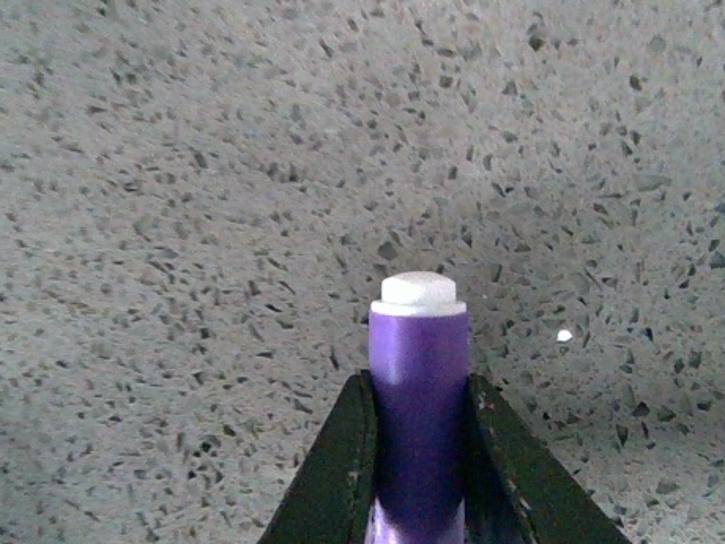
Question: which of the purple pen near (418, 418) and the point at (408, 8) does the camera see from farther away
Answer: The point at (408, 8) is the farther one.

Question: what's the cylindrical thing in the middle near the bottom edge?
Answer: It looks like a purple marker or pen with a white end.

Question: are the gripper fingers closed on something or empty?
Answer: They're closed around an object.

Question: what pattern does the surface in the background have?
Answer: dark speckles on grey, like terrazzo

